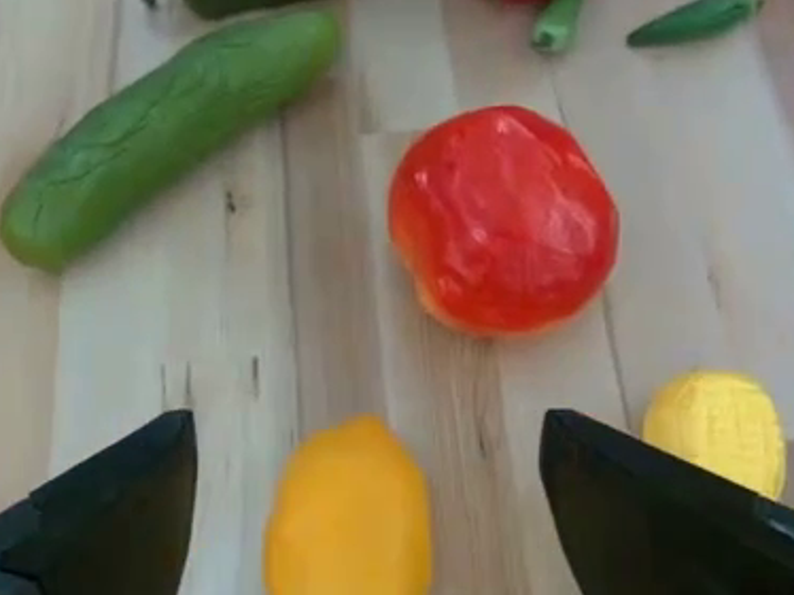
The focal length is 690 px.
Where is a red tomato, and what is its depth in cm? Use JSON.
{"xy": [504, 222], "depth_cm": 21.8}
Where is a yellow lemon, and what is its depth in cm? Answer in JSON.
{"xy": [712, 423], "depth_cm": 21.6}
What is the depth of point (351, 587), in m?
0.196
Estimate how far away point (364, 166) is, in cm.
29.8
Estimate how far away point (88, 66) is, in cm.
32.8
